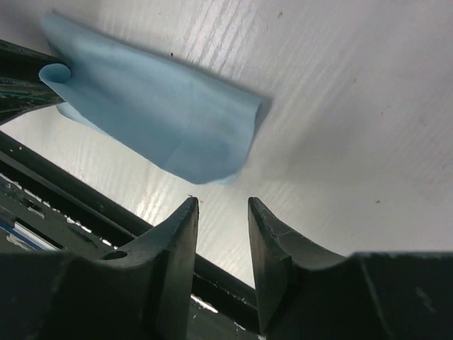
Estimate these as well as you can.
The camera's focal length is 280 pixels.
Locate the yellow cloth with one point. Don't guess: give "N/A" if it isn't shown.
N/A
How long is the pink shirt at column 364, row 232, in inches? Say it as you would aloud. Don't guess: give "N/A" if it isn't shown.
N/A
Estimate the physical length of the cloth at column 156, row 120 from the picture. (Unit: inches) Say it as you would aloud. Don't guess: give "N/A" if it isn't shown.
Five inches
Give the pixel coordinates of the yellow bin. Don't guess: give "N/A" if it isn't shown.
N/A
